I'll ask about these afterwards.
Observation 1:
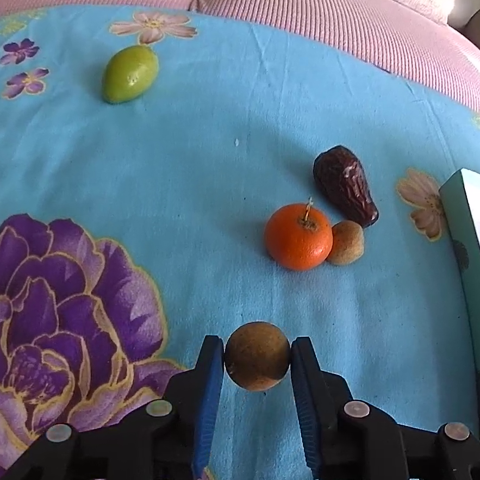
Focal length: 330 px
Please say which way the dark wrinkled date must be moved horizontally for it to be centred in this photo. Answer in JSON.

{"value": "left"}

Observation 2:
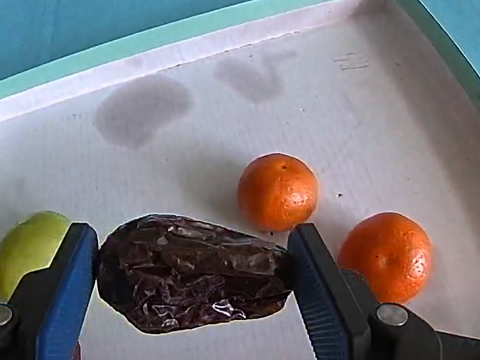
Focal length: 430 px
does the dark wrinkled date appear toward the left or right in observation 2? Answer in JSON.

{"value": "left"}

